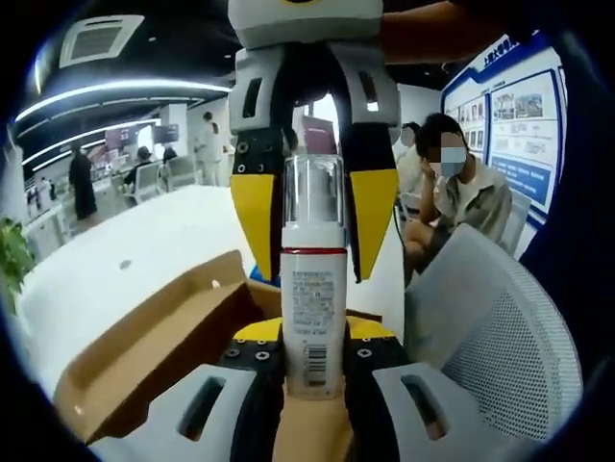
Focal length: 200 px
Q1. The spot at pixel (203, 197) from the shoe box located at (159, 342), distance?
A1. 813 millimetres

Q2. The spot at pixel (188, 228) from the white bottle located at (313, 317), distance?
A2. 597 millimetres

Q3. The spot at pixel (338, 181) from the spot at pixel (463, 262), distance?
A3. 258 millimetres

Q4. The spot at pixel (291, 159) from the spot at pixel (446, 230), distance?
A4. 973 millimetres

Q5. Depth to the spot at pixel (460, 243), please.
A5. 248 millimetres

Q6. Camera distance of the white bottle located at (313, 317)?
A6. 80 millimetres

